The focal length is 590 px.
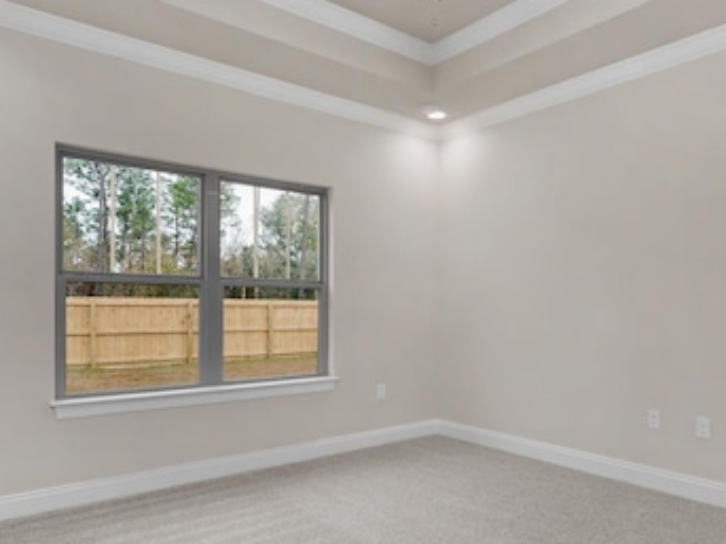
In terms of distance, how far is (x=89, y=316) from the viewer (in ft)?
12.1

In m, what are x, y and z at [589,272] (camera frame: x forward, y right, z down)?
(3.88, 1.56, 0.00)

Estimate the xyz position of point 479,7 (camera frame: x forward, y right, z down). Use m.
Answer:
(3.74, 0.75, -1.65)

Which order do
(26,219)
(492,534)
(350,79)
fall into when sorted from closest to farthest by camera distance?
1. (492,534)
2. (26,219)
3. (350,79)

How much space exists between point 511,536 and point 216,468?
2.02 metres

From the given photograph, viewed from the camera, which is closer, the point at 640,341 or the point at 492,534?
the point at 492,534

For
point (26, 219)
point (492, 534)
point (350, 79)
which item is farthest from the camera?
point (350, 79)

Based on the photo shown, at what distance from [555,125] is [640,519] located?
2678mm

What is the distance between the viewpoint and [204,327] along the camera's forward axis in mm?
4048

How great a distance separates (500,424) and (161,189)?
2937 mm

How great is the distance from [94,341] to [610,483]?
3.29 meters

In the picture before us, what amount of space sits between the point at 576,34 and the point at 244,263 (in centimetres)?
261

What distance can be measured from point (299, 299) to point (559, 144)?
2.22 metres

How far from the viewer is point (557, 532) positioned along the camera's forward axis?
2812mm

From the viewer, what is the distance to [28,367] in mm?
3389

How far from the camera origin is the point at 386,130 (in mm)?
4888

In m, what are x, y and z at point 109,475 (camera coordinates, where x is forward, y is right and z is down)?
(3.57, -1.44, 1.19)

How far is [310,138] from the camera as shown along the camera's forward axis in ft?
14.7

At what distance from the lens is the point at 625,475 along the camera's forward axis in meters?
3.55

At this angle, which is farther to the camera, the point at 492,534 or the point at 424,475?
the point at 424,475

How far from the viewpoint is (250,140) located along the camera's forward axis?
165 inches

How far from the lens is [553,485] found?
3532 mm
